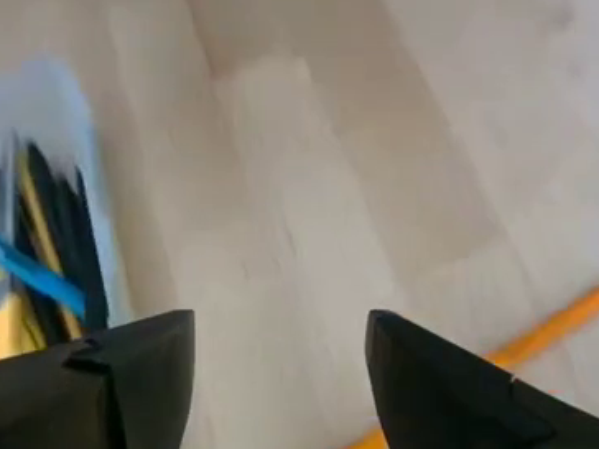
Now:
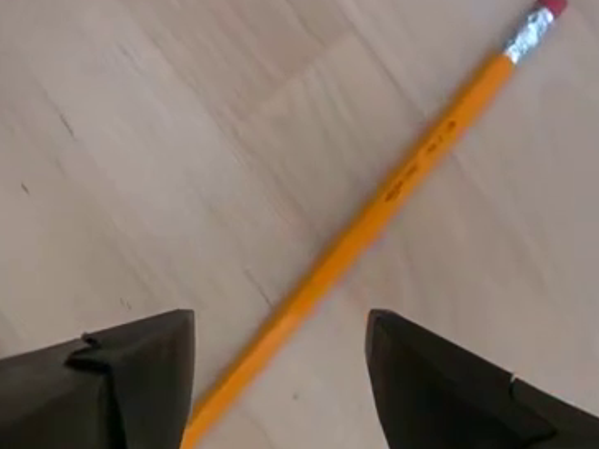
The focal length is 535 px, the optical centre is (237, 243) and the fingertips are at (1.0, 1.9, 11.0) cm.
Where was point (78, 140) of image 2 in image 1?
[297, 257]
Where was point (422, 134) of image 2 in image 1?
[542, 320]
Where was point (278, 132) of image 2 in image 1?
[439, 291]
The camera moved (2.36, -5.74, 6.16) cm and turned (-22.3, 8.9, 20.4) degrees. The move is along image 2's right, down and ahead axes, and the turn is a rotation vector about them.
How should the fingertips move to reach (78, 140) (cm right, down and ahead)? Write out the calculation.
In image 1: (297, 257)
Lens distortion: small
Without the rotation = (297, 257) rotated by (22.3, -8.9, -20.4) degrees = (178, 36)
Disparity in y = 36 - 140 = -104 px
Pixels from centre = 36 - 243 = -207 px
Depth = (focal length * move down - pixels from centre * move ahead) / disparity = (535 * (-5.74) - (-207) * 6.16) / (-104) = (-3070.9 - (-1275.12)) / (-104) = -1795.78 / (-104) = 17.3 cm
Right of the camera = (x - centre x) * depth / focal length = (78 - 237) * 17.3 / 535 = -5.1 cm
Down from the camera = (y - centre y) * depth / focal length = (140 - 243) * 17.3 / 535 = -3.3 cm
From the fingertips = (right, down, depth) - fingertips = (-5.1, -3.3, 17.3) - (1.0, 1.9, 11.0) = (-6.1, -5.2, 6.3) cm
Is that point where the fingertips would close? no
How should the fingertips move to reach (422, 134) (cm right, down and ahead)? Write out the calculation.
In image 1: (542, 320)
Lens distortion: small
Without the rotation = (542, 320) rotated by (22.3, -8.9, -20.4) degrees = (425, 18)
Disparity in y = 18 - 134 = -116 px
Pixels from centre = 18 - 243 = -225 px
Depth = (focal length * move down - pixels from centre * move ahead) / disparity = (535 * (-5.74) - (-225) * 6.16) / (-116) = (-3070.9 - (-1386)) / (-116) = -1684.9 / (-116) = 14.5 cm
Right of the camera = (x - centre x) * depth / focal length = (422 - 237) * 14.5 / 535 = 5.0 cm
Down from the camera = (y - centre y) * depth / focal length = (134 - 243) * 14.5 / 535 = -3.0 cm
From the fingertips = (right, down, depth) - fingertips = (5.0, -3.0, 14.5) - (1.0, 1.9, 11.0) = (4.0, -4.9, 3.5) cm
Is that point where the fingertips would close? no
